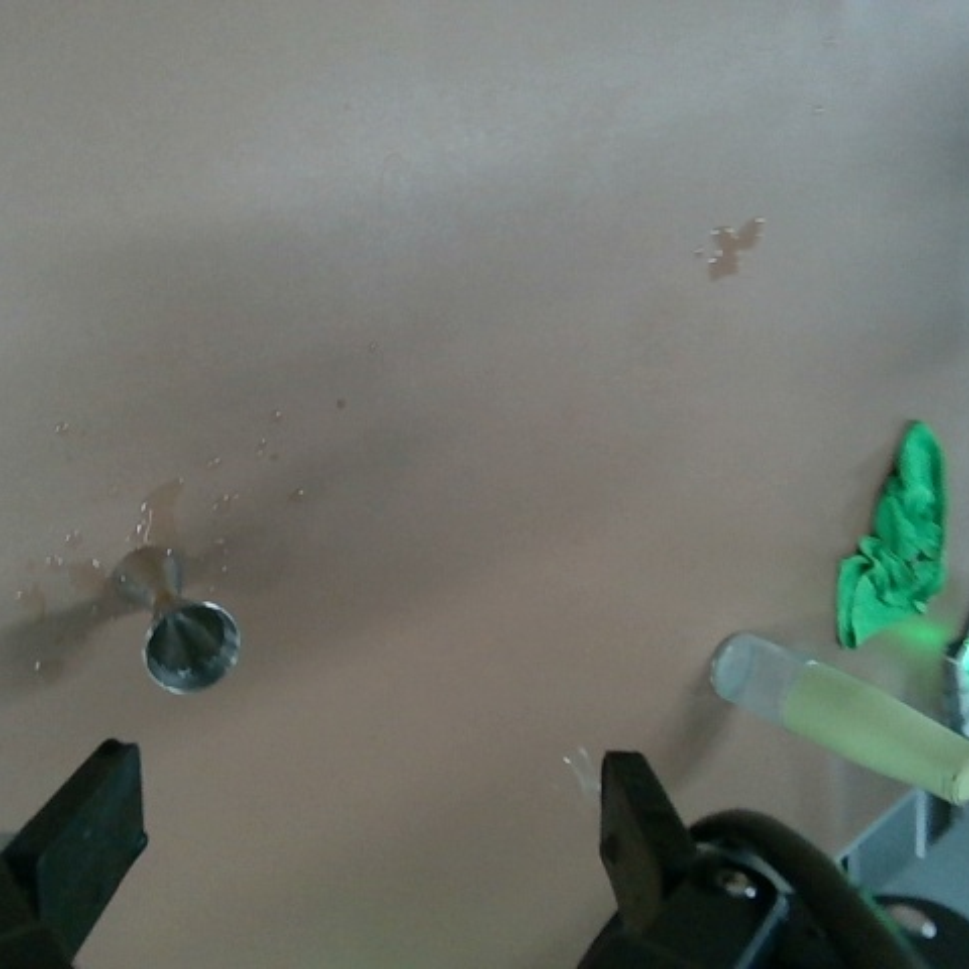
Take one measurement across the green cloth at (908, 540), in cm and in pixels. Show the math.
True size ~ 22.5 cm
Edge pixels: (855, 646), (944, 469)
Apparent size = sqrt((944 - 855)**2 + (646 - 469)**2) = 198 px
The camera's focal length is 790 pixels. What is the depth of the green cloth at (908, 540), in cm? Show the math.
Distance from the camera = focal length * true size / apparent size = 790 * 22.5 / 198 = 89.8 cm
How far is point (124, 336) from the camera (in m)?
0.451
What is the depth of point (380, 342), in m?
0.532
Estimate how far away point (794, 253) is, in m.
0.720
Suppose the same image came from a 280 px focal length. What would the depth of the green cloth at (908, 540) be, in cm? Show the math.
Distance from the camera = focal length * true size / apparent size = 280 * 22.5 / 198 = 31.8 cm
